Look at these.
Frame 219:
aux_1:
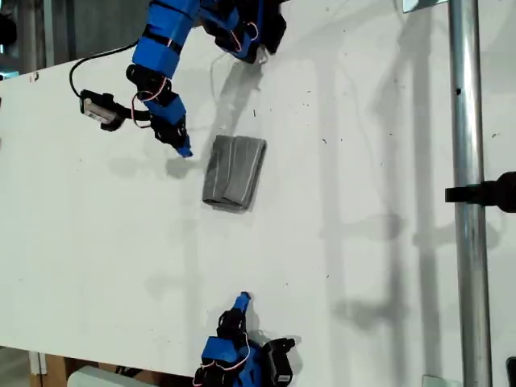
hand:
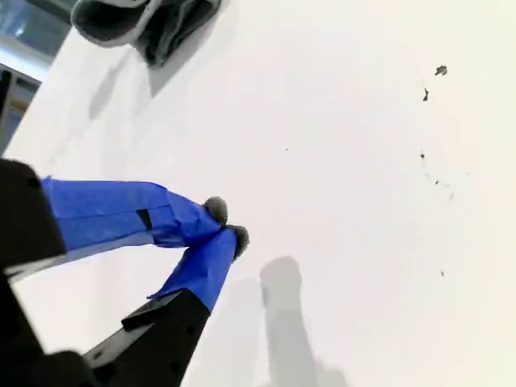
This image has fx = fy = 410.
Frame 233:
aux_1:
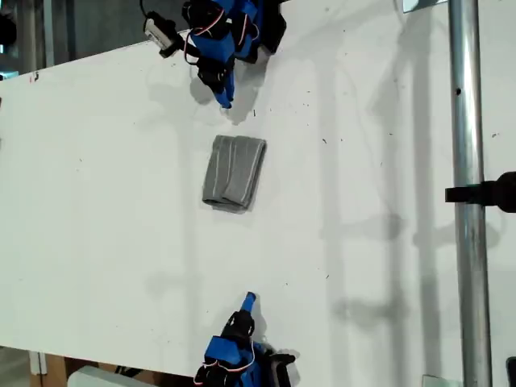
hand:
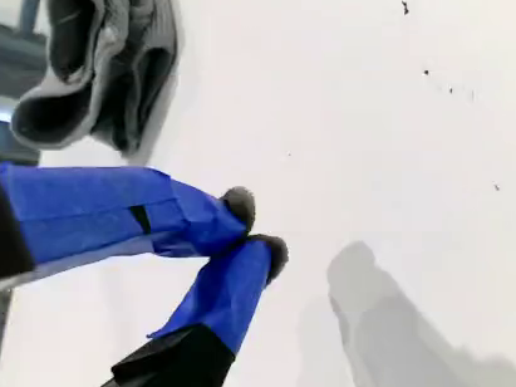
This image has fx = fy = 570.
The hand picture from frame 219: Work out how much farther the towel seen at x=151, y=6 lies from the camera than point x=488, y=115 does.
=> The towel seen at x=151, y=6 is 16.1 centimetres farther back.
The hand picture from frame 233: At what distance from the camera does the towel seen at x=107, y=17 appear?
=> 30.7 centimetres.
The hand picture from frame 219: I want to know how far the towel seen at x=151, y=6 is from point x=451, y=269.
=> I'd say 25.1 centimetres.
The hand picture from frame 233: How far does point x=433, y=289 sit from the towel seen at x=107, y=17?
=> Roughly 24.7 centimetres.
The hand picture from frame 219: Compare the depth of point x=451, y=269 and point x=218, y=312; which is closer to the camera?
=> Point x=451, y=269 is closer.
